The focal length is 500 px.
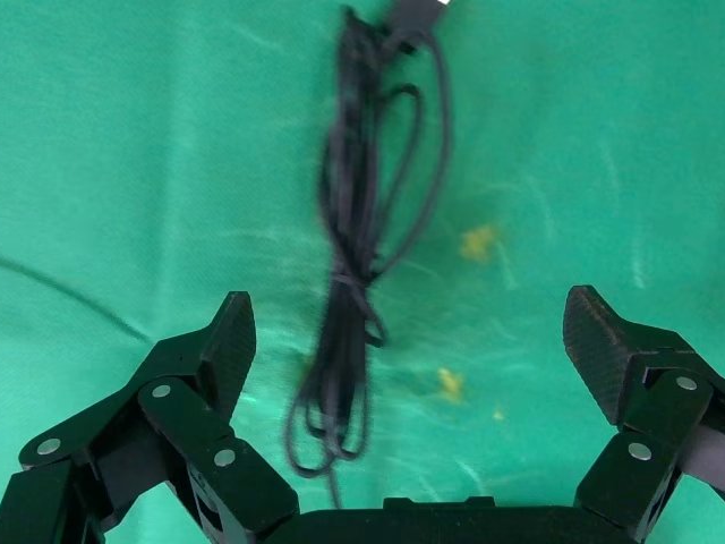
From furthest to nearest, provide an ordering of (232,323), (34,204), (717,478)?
(34,204) → (232,323) → (717,478)

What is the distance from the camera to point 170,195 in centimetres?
16.6

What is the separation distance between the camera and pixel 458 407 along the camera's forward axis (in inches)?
7.94

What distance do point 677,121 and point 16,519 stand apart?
0.749ft

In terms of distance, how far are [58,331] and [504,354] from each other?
16.5cm

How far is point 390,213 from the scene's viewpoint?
7.04 inches

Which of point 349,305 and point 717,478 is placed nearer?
point 717,478

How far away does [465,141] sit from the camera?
0.581 feet

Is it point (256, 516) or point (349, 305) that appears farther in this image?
point (349, 305)

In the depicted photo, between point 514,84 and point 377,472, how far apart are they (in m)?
0.160

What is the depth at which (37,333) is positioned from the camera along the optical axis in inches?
6.69

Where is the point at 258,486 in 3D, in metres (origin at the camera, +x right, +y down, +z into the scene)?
(-0.016, 0.033, 0.075)

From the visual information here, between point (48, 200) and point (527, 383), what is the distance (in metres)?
0.189

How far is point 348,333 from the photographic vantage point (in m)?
0.178

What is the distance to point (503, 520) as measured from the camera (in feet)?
0.217

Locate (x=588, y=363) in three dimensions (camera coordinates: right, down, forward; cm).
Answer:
(6.3, 2.5, 13.4)

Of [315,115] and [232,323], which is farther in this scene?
[315,115]

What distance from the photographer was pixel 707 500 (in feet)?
0.767

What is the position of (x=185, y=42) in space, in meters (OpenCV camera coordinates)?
(-0.055, -0.072, 0.157)

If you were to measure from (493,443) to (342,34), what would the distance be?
16.9 cm

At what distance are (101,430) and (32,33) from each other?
127 mm

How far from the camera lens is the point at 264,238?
174mm

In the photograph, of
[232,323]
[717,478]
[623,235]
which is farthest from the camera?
[623,235]
